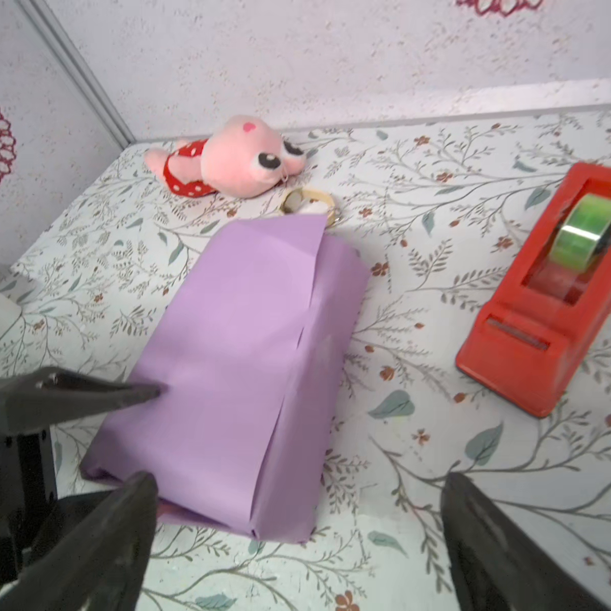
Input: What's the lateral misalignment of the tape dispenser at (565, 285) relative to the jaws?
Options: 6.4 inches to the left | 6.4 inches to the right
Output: 6.4 inches to the right
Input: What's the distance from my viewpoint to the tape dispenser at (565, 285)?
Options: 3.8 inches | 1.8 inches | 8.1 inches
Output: 8.1 inches
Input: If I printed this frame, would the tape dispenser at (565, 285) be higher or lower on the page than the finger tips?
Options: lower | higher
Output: higher
